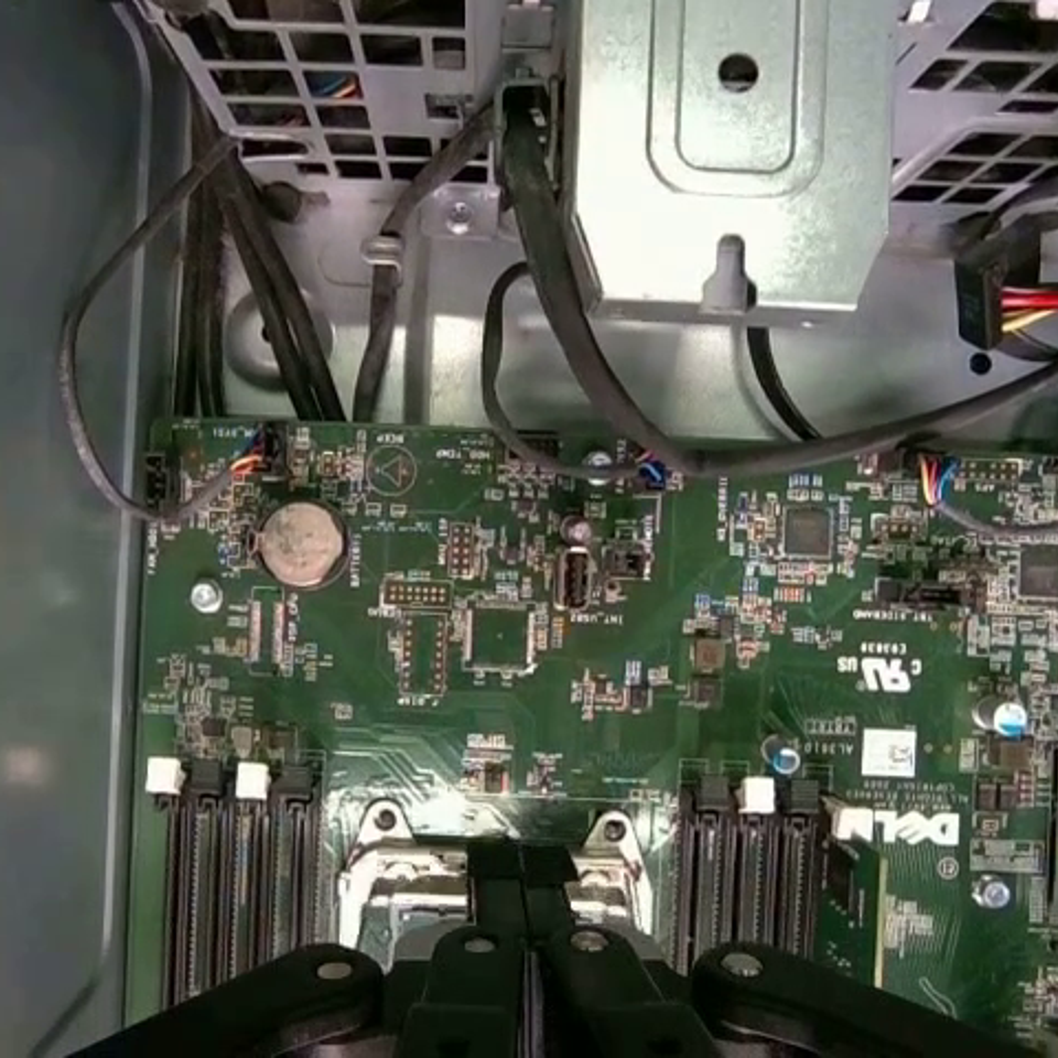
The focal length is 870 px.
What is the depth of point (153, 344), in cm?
21.9
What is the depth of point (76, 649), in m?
0.188
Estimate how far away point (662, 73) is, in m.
0.131
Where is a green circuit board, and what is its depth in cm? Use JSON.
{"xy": [532, 651], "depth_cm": 21.3}
